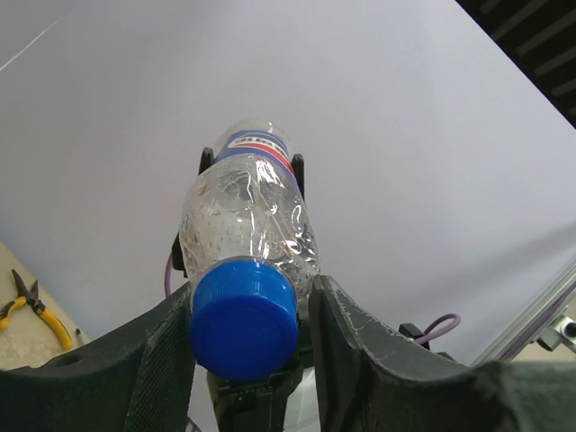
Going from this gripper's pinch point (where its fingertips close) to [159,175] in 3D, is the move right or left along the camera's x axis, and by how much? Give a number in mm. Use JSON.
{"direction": "left", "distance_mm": 232}

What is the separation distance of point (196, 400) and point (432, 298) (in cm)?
47.9

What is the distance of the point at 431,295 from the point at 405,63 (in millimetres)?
450

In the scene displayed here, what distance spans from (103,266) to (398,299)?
55.1 cm

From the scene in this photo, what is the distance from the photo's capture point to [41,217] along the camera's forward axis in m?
0.712

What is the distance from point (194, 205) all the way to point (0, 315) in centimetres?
50.7

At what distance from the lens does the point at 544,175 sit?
749 millimetres

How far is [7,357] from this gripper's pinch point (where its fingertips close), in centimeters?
49.6

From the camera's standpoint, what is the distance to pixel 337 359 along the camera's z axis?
9.5 cm

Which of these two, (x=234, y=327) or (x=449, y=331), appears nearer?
(x=234, y=327)

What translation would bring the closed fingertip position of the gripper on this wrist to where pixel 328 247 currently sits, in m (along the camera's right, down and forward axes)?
(0.085, 0.034, 0.578)

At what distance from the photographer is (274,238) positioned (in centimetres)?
14.5

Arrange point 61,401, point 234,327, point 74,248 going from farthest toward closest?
1. point 74,248
2. point 234,327
3. point 61,401

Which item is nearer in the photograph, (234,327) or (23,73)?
(234,327)

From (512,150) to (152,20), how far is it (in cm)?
74.4

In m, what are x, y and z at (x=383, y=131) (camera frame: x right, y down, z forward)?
(0.184, -0.161, 0.746)

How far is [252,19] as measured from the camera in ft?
2.474

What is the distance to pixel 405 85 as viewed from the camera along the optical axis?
0.754 m

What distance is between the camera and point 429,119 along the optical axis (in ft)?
2.461

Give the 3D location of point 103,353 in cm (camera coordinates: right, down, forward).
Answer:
(-3.7, 2.7, 7.6)

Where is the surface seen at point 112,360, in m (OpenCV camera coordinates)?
(-0.033, 0.027, 0.071)

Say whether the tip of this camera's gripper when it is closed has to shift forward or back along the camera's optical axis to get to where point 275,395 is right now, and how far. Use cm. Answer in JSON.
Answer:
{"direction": "forward", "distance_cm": 18.2}

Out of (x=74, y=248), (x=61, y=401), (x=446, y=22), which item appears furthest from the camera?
(x=446, y=22)

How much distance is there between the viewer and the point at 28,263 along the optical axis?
27.67 inches

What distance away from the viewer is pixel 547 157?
75.1 cm

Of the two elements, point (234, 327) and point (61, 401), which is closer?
point (61, 401)

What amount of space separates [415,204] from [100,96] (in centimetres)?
63.7
